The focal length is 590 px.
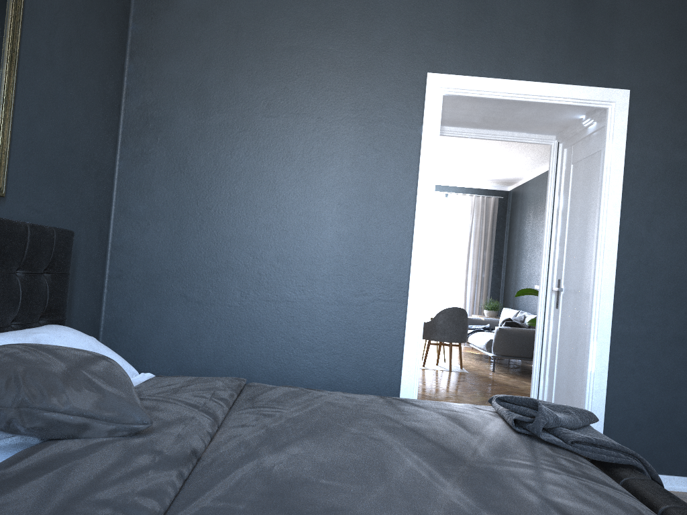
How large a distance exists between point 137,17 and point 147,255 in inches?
54.9

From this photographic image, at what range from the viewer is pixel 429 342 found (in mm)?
7638

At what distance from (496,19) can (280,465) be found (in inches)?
120

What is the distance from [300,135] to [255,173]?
13.7 inches

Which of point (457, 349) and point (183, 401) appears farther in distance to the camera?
point (457, 349)

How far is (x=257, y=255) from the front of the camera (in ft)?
11.3

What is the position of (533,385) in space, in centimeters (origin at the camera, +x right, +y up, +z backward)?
(140, -88, -438)

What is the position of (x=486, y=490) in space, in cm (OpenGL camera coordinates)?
(31, -49, -130)

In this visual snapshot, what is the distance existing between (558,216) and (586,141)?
1.92 feet

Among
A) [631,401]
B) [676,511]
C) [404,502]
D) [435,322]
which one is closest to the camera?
[404,502]

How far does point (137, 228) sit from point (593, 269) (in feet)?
9.04

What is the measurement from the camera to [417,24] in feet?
11.4

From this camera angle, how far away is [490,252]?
10917 millimetres

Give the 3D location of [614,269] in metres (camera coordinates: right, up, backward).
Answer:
(1.56, -0.02, -3.42)

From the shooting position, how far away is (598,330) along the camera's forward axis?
341cm

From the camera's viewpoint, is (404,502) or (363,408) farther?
(363,408)

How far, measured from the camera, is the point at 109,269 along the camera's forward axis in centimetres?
346

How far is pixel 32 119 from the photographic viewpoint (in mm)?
2545

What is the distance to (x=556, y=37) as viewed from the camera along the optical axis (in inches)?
137

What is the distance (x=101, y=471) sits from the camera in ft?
3.87

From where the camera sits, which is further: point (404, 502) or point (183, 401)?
point (183, 401)

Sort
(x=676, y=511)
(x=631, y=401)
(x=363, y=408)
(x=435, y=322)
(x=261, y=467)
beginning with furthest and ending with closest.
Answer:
(x=435, y=322) → (x=631, y=401) → (x=363, y=408) → (x=676, y=511) → (x=261, y=467)

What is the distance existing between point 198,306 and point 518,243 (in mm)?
7827
